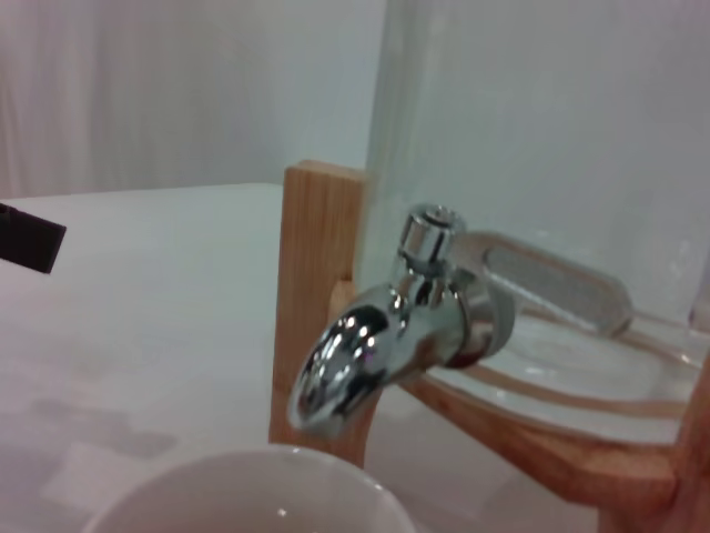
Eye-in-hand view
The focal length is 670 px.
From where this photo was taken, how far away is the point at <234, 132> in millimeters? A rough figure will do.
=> Roughly 681 mm from the viewpoint.
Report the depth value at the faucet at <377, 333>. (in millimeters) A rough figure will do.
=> The depth is 172 mm.
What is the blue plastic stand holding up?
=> The stand is wooden, not blue plastic; it holds a clear dispenser.
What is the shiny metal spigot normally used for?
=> Dispensing liquid from a container.
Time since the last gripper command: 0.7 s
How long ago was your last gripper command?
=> My last gripper command was 0.7 s ago.
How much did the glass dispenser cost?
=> I can't tell its price from the photo.
